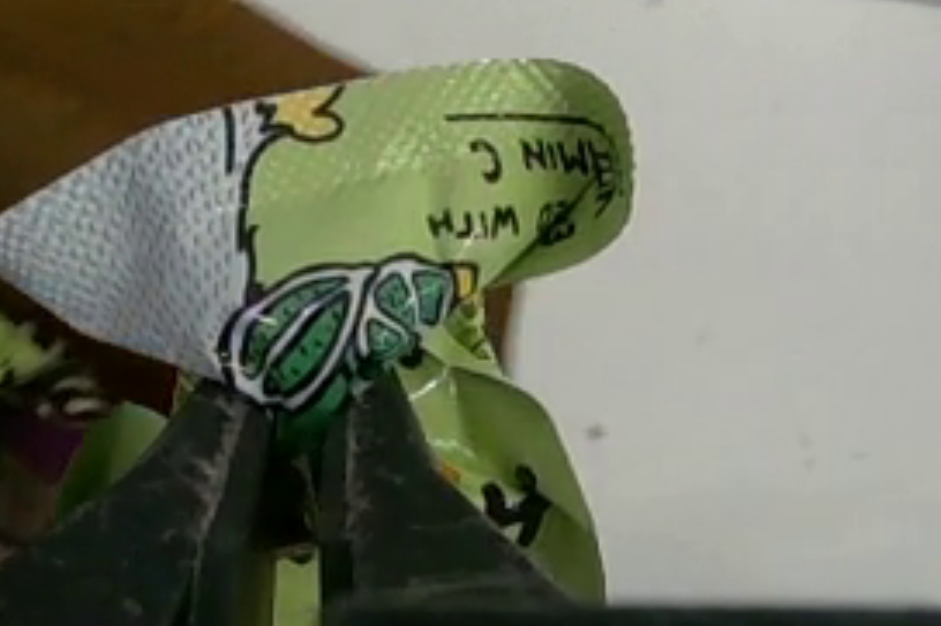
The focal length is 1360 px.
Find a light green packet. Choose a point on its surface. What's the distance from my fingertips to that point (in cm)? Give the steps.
Where the fingertips would meet: at (312, 391), depth ≈ 14.9 cm
Light green packet: at (299, 243), depth ≈ 13.1 cm
Forward = object depth - fingertip depth = 13.1 - 14.9 = -1.8 cm
Right of the fingertips ≈ -0.1 cm
Down from the fingertips ≈ -1.6 cm
Distance = √(forward² + right² + down²) = √((-1.8)² + (-0.1)² + (-1.6)²) = 2.4 cm
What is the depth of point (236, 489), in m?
0.11
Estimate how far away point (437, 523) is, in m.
0.10
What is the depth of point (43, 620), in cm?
7.7
